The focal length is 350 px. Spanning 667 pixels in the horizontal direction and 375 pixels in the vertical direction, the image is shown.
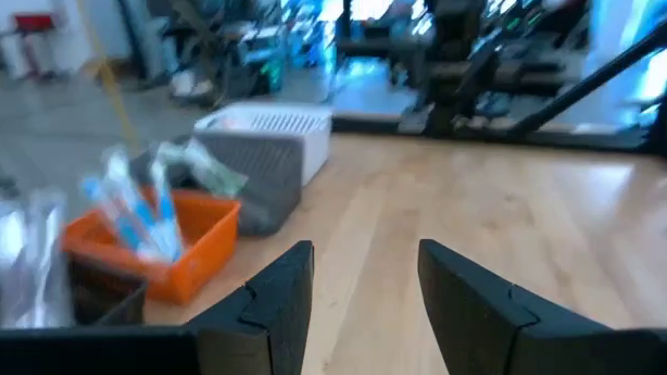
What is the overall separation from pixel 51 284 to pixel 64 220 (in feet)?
0.28

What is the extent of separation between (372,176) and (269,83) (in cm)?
465.4

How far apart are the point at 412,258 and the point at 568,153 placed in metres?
0.46

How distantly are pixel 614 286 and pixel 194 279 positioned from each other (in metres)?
0.40

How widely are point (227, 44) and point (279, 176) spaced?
15.451 ft

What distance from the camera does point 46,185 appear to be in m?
2.48

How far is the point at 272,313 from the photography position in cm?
6.3

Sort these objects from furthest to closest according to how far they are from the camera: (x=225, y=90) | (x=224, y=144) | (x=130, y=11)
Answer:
1. (x=130, y=11)
2. (x=225, y=90)
3. (x=224, y=144)

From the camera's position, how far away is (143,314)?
0.29 m

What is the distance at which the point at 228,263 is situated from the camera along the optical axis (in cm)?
37.9

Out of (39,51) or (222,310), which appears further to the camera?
(39,51)

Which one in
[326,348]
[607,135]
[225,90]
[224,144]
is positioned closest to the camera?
[326,348]

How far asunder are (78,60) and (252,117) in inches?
271.57

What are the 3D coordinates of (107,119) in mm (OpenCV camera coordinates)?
(-2605, -786, 3999)

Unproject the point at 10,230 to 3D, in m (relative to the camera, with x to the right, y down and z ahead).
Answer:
(-0.288, 0.039, 0.307)

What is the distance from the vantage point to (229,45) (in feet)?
15.02

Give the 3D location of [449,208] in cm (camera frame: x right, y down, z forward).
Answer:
(15.6, 2.8, 47.5)

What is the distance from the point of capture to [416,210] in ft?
1.55

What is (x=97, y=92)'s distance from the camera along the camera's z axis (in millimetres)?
5137

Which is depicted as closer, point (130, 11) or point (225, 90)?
point (225, 90)

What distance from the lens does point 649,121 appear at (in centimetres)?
60.6

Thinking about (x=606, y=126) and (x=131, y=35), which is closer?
(x=606, y=126)

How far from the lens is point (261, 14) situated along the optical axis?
186.97 inches
